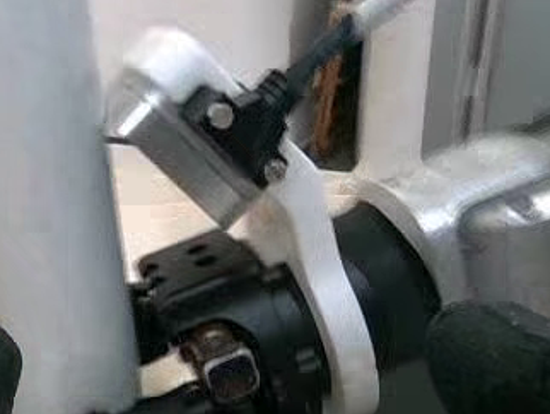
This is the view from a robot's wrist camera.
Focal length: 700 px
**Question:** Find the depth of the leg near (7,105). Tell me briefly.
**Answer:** The leg near (7,105) is at a depth of 146 millimeters.

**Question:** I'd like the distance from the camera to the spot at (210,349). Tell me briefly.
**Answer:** In camera coordinates, the spot at (210,349) has a depth of 163 millimeters.

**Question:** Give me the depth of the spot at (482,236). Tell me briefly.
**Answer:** Seen from the camera, the spot at (482,236) lies at a depth of 184 millimeters.

